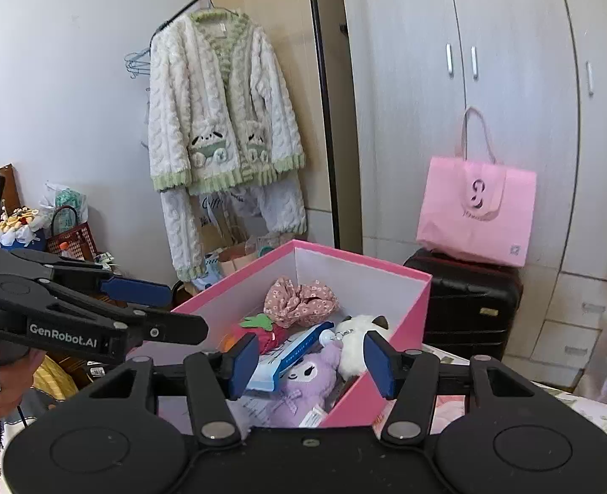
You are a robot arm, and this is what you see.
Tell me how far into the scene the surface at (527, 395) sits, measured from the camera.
It's about 2.3 inches away.

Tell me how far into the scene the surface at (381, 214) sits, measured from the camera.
It's about 40.8 inches away.

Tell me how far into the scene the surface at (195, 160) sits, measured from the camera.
It's about 36.6 inches away.

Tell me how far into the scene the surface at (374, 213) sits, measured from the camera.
It's about 41.3 inches away.

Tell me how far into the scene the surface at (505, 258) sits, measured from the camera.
It's about 27.1 inches away.

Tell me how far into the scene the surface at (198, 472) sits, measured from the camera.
It's about 1.6 inches away.

